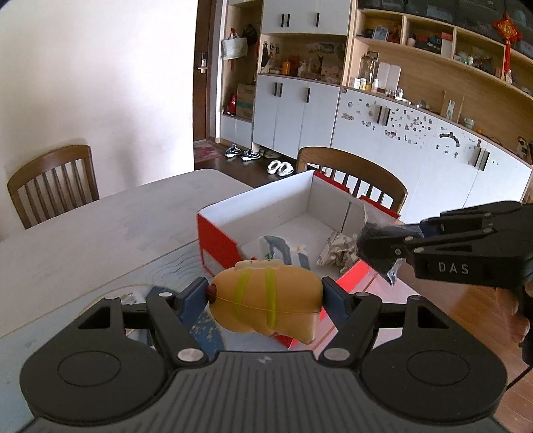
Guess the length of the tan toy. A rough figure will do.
6 centimeters
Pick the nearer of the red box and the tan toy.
The tan toy
